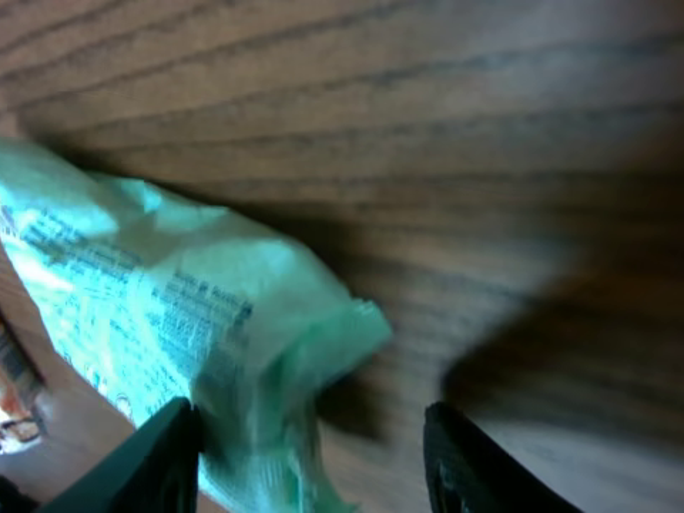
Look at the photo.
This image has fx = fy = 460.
From this vantage point, how far off is pixel (325, 394) (inches)?
5 in.
Does pixel (399, 64) or pixel (43, 205) sit farther from the camera?
Pixel (43, 205).
Guess how far pixel (277, 197) is from the lens. [inches]
4 in.
Tell me if pixel (580, 433) is nearer to the camera than 1.9 in.
No.
Depth estimate for pixel (252, 106), please. [inches]
3 in.
